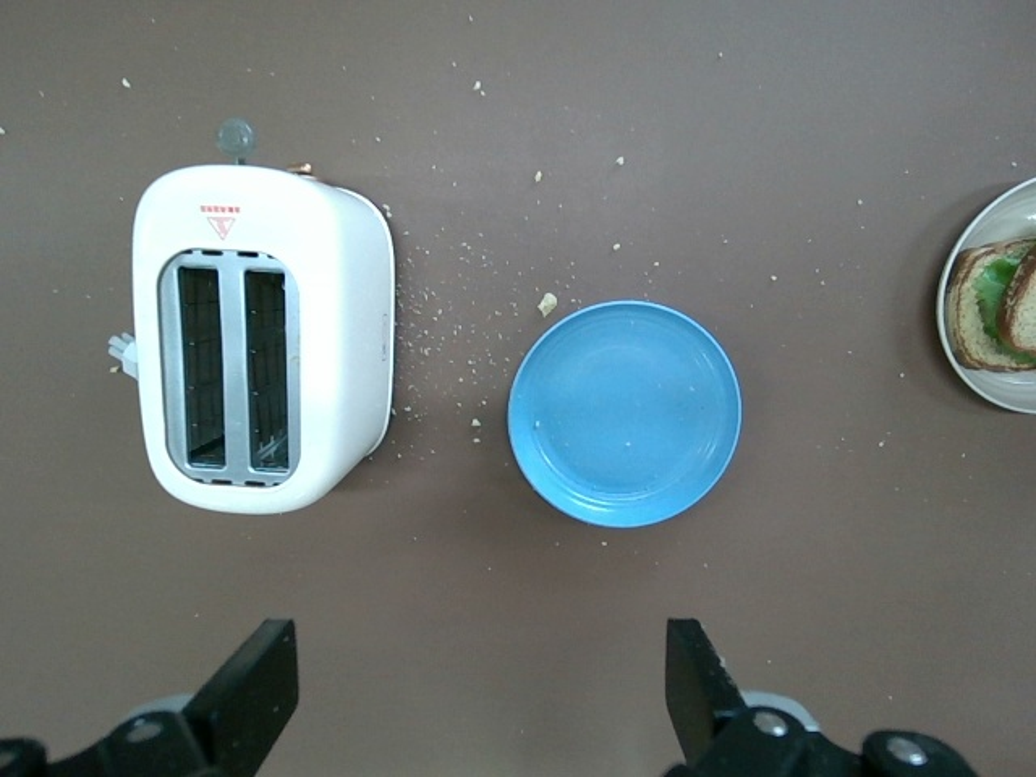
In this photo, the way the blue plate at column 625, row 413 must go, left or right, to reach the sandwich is right.
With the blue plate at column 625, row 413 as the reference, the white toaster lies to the left in the picture.
